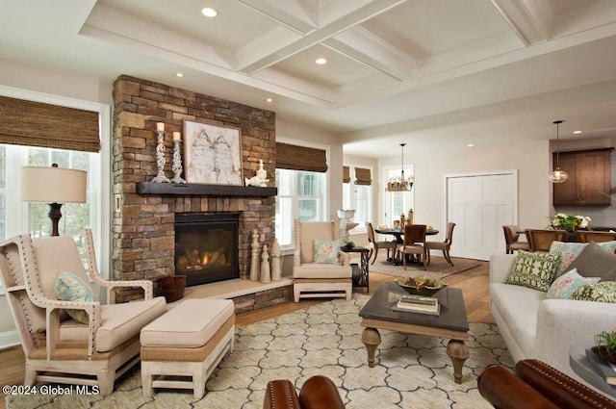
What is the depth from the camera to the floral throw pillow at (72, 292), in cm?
223.8
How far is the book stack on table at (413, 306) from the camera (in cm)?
251.8
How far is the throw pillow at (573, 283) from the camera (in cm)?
234.0
